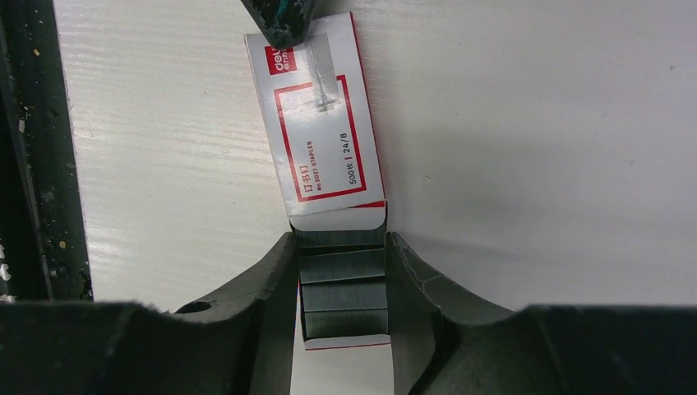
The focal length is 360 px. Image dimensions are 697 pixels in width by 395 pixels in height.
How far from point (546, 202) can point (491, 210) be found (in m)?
0.022

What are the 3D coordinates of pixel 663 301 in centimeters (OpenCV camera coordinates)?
(13.6, 4.4, 15.2)

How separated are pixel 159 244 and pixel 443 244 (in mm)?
129

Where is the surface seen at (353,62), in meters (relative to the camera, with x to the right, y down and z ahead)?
(0.003, -0.048, 0.125)

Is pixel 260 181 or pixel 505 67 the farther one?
pixel 260 181

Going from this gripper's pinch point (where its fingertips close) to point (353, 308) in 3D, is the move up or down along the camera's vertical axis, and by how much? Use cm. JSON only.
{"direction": "down", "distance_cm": 2.9}

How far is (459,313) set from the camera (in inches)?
2.66

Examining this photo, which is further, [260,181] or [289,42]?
[260,181]

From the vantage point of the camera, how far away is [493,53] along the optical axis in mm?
126

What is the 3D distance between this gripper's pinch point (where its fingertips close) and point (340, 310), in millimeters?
31

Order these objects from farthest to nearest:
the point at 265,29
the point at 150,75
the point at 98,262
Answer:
the point at 98,262
the point at 150,75
the point at 265,29

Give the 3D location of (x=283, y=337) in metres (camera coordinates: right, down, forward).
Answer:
(-0.017, 0.038, 0.097)

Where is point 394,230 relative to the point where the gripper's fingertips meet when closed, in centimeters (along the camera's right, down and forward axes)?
(2.2, -0.3, 0.2)

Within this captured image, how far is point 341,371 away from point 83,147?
0.517 ft

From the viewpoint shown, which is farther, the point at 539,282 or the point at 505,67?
the point at 539,282

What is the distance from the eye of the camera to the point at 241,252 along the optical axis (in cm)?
16.1

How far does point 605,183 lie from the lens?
0.138 metres

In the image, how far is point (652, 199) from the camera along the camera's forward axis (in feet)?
0.452

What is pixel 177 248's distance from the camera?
0.164m

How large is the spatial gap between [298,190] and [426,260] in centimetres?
6.4

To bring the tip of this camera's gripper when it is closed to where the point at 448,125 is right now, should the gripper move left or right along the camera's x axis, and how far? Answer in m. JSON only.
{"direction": "right", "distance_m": 0.040}

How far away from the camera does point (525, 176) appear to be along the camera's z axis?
5.48 inches

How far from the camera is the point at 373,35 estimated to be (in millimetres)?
128

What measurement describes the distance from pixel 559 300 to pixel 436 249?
60mm

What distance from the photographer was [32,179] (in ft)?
0.568

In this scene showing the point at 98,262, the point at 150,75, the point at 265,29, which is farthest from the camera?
the point at 98,262

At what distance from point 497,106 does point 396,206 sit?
54 millimetres
